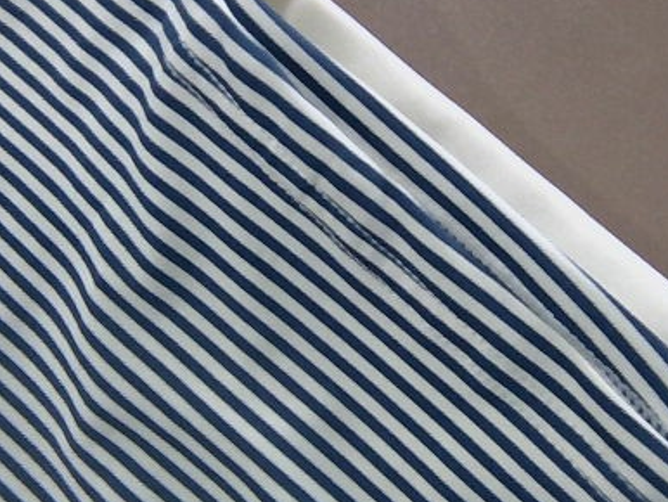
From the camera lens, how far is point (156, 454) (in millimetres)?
219

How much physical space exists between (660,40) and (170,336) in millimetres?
151

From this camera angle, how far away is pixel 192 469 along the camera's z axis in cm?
21.6

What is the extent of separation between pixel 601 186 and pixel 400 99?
5.7 cm

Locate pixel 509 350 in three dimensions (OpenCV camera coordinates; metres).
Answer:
(0.045, 0.025, 0.202)

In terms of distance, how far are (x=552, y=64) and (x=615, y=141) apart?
0.026 meters

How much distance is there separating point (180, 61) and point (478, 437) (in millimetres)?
129

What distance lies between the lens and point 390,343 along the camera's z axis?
0.209m

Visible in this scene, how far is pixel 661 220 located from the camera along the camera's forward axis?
0.655 feet

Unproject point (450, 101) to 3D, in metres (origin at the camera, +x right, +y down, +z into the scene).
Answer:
(0.031, -0.039, 0.210)

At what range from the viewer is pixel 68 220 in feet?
0.769

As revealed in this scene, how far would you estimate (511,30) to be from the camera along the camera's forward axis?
21.1 centimetres

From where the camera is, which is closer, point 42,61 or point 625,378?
point 625,378

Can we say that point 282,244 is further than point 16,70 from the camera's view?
No

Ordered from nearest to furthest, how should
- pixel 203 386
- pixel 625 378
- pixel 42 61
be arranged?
pixel 625 378, pixel 203 386, pixel 42 61

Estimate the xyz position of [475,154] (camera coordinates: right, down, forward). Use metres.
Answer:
(0.037, -0.025, 0.209)

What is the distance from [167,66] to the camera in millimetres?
226

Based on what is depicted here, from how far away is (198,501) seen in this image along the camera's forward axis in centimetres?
21.5

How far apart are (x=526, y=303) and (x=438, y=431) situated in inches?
1.58

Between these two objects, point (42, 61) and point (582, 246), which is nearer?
point (582, 246)

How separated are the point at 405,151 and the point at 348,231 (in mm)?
26

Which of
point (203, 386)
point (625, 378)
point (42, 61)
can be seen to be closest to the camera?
point (625, 378)

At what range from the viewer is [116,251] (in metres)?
0.226
